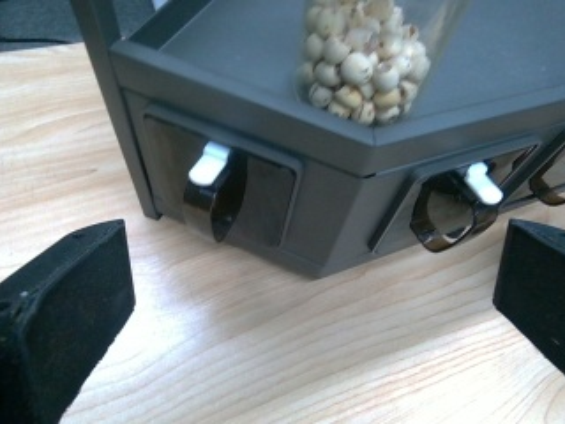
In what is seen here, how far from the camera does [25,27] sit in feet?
4.793

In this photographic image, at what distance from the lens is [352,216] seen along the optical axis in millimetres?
202

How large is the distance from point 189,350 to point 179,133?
0.142 metres

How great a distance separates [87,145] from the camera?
1.095 feet

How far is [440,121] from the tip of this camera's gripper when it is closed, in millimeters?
100

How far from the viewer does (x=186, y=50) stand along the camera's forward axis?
21.8 cm

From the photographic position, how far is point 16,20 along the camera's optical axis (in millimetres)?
1483

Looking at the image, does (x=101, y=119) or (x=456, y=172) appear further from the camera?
(x=101, y=119)

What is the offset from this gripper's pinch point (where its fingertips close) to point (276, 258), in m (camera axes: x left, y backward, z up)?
(0.012, -0.165, -0.026)

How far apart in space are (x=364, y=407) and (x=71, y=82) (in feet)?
1.277

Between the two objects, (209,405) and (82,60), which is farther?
(82,60)

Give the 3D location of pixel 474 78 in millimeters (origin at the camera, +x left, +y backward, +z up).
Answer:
(-113, -227, 79)

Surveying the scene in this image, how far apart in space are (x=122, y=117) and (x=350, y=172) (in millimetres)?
127

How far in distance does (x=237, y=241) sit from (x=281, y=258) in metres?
0.035

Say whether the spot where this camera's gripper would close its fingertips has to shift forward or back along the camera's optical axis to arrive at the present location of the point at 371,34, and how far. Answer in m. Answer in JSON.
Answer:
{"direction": "forward", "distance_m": 0.055}

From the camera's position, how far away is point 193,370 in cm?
24.3

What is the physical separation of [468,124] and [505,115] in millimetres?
24

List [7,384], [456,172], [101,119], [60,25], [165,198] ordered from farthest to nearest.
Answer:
[60,25], [101,119], [165,198], [456,172], [7,384]

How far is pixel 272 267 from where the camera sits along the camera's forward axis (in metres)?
0.289

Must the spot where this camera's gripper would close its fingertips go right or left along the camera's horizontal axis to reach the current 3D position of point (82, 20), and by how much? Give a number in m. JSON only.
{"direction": "left", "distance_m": 0.095}

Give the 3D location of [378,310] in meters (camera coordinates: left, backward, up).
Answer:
(-0.070, -0.279, -0.071)

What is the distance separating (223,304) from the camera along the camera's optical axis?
0.881ft

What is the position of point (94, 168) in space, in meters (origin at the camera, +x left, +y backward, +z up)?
(0.159, -0.321, 0.037)

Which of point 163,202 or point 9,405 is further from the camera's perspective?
point 163,202

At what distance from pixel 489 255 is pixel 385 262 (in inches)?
3.55

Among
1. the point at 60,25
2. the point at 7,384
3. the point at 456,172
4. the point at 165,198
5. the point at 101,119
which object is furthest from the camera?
the point at 60,25

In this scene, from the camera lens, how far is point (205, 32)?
22.8cm
